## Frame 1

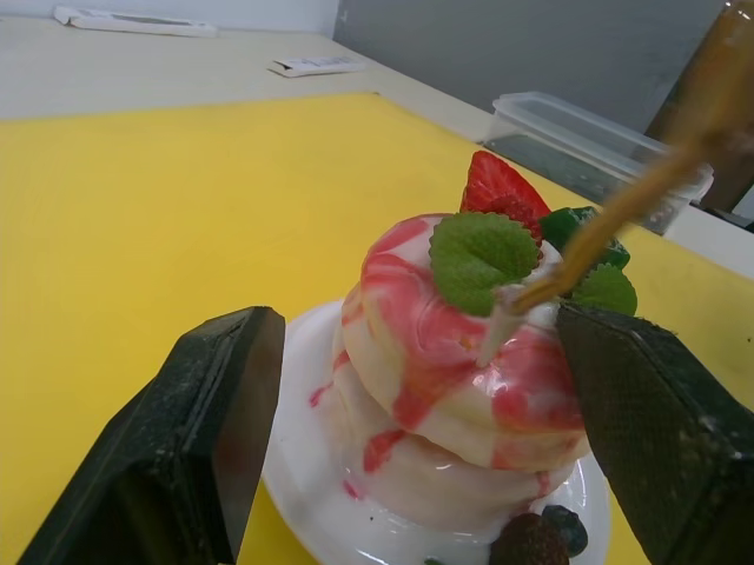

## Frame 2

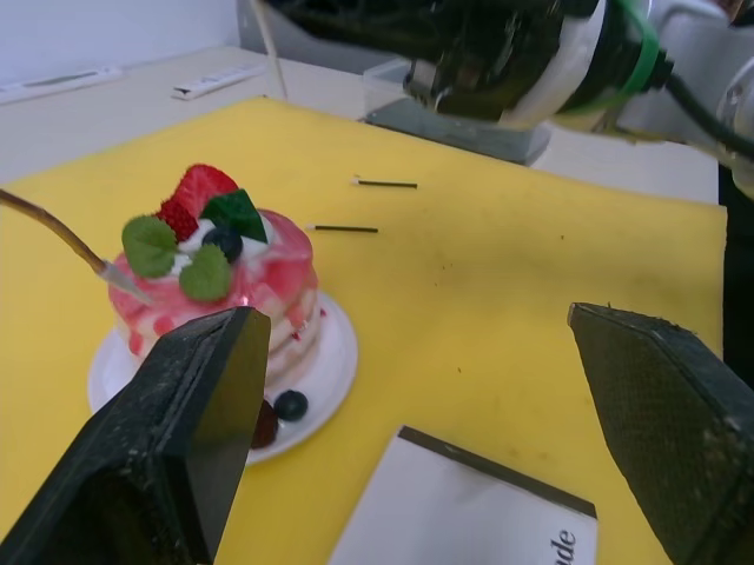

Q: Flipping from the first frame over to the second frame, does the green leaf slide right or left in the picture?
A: left
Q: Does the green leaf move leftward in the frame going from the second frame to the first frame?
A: no
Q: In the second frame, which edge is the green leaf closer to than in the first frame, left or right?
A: left
